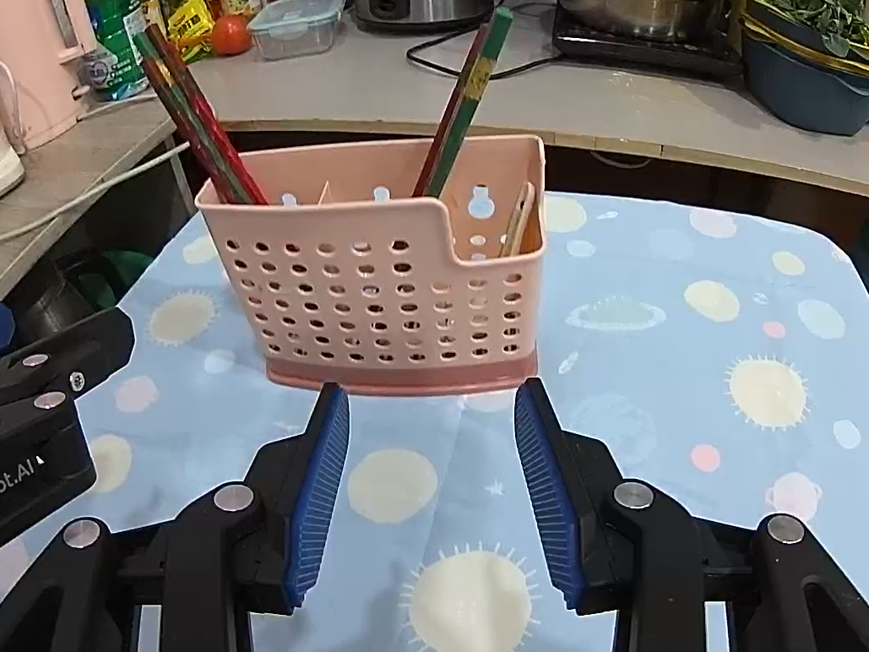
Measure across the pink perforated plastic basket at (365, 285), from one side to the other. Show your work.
Actual size: about 16.1 cm
Opposite edges: (368, 141), (379, 394)
Apparent size = sqrt((379 - 368)^2 + (394 - 141)^2) = 253 px
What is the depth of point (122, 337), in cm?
14.2
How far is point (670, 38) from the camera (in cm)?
63.0
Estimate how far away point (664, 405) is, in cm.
30.6
